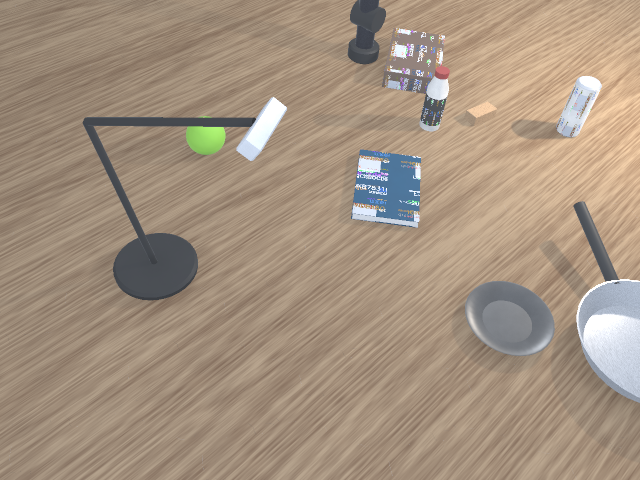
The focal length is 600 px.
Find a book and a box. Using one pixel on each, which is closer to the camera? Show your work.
Book: pixel (387, 188), depth ~ 121.1 cm
Box: pixel (412, 60), depth ~ 146.7 cm
Compare the depths: 121.1 < 146.7
Closer to the camera: book
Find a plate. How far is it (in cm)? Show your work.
Location: (509, 318)
Edge pixels: (467, 297), (551, 339)
Apparent size = sqrt((551 - 467)**2 + (339 - 297)**2) = 94 px
Actual size ~ 15.1 cm
Distance from the camera = focal length * actual size / apparent size = 600 * 15.1 / 94 = 96.4 cm
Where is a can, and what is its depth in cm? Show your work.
Location: (578, 106)
Edge pixels: (563, 135), (592, 77)
Apparent size = sqrt((592 - 563)**2 + (135 - 77)**2) = 65 px
Actual size ~ 13.8 cm
Distance from the camera = focal length * actual size / apparent size = 600 * 13.8 / 65 = 127.4 cm
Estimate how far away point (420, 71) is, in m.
1.438
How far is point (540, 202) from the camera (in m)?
1.234
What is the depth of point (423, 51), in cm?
149.6
